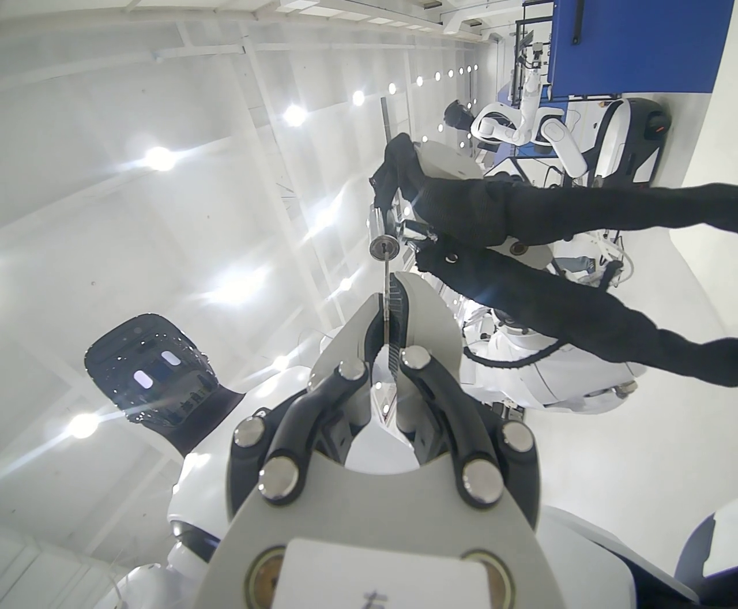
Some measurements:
In this image, which is closer: the spot at (91, 123) or the spot at (264, 280)? Tell me briefly.
Answer:
The spot at (91, 123), it seems.
what is distance of the spot at (470, 71) to the camera
Report lengths in cm. Answer in a sentence.
Answer:
The spot at (470, 71) sits about 633 centimeters away.
How far from the spot at (214, 545) is the spot at (91, 123)? Report lengths in cm. Tell me briefly.
Answer:
349 centimeters or so.
Which is closer: the spot at (368, 111), the spot at (223, 154)? Answer in a sentence.
Answer:
The spot at (223, 154) is nearer.
Depth to the spot at (341, 62), please. Report lengths in cm. Tell me briefly.
Answer:
Maybe 402 centimeters.
Estimate depth: the spot at (214, 545). Report lengths in cm. Tell me briefly.
Answer:
30 centimeters.
Between the spot at (264, 280) and the spot at (470, 71), how far is it? Report lengths in cm. Answer in a sentence.
Answer:
I'd say 667 centimeters.
